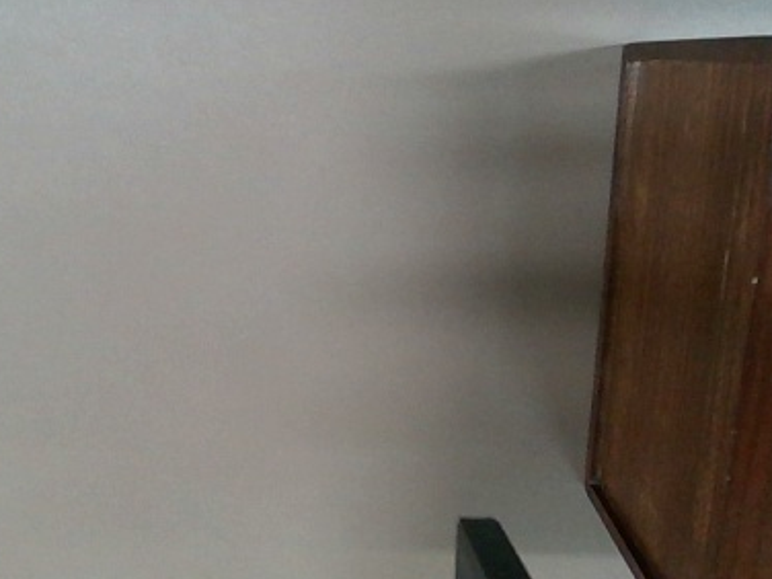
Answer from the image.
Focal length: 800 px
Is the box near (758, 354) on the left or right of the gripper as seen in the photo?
right
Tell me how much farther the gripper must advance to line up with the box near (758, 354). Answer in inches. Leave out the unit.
8.9
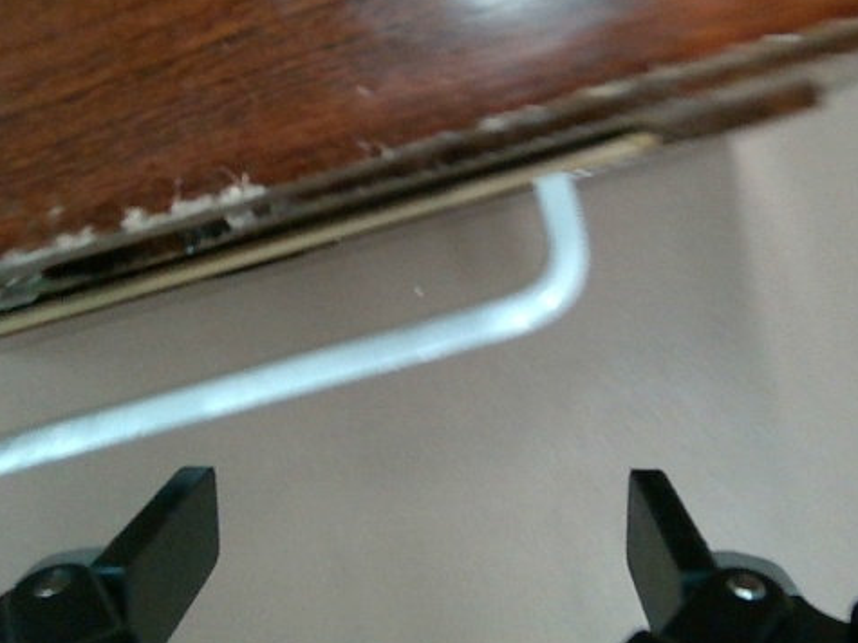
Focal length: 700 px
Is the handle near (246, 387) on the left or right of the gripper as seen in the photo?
left
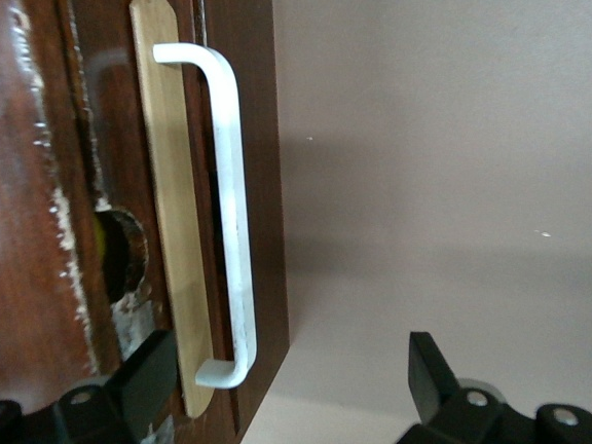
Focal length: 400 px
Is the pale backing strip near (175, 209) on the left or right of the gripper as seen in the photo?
left
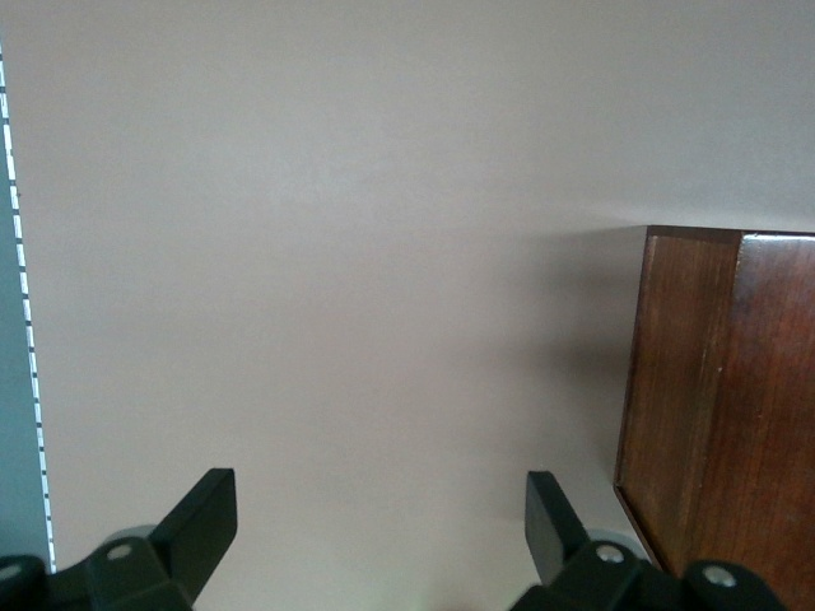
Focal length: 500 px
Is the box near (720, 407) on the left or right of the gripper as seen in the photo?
right
